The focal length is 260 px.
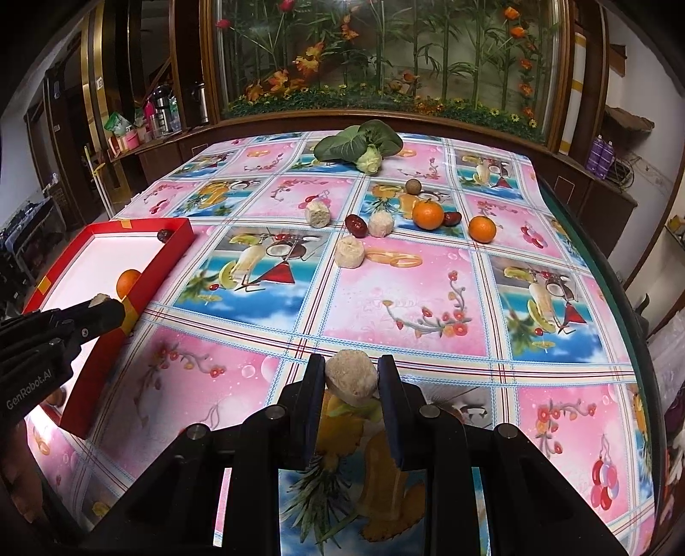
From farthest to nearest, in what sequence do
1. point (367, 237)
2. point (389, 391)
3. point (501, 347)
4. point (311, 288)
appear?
point (367, 237) > point (311, 288) > point (501, 347) > point (389, 391)

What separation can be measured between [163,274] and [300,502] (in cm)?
24.4

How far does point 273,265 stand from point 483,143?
1.20 metres

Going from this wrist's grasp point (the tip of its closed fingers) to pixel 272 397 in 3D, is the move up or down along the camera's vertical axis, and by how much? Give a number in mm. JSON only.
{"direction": "down", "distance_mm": 29}

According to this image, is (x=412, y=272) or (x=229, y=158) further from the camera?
(x=229, y=158)

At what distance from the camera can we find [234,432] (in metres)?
0.07

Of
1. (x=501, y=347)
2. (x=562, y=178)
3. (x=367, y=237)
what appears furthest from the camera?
(x=562, y=178)

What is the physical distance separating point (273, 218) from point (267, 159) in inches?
9.65

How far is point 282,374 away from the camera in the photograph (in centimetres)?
16.5

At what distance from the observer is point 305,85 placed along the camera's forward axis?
986 mm

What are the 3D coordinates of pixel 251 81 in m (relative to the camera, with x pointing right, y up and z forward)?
(-0.519, 1.138, 0.994)

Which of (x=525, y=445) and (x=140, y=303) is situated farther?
(x=140, y=303)

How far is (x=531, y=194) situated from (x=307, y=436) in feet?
1.69

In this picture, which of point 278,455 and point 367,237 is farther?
point 367,237

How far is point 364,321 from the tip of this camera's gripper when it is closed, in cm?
6.9

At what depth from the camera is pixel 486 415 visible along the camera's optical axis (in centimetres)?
14.1

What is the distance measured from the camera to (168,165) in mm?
1165

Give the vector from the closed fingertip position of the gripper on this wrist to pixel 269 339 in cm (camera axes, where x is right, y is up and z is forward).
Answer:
(-5.9, 0.4, 5.4)

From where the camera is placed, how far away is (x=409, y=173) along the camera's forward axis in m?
0.40

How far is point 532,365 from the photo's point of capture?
6.41 inches

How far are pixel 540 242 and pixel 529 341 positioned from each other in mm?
178

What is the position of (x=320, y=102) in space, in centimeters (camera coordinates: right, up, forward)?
(-14.0, 93.9, 103.8)

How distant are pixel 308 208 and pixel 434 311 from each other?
166 millimetres

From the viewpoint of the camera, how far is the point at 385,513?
0.10 metres

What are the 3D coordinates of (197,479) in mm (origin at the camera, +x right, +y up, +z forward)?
(-36, -44, 43)

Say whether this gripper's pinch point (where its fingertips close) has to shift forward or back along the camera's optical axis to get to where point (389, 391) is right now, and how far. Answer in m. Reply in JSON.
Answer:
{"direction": "back", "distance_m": 0.043}

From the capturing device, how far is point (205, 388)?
154mm
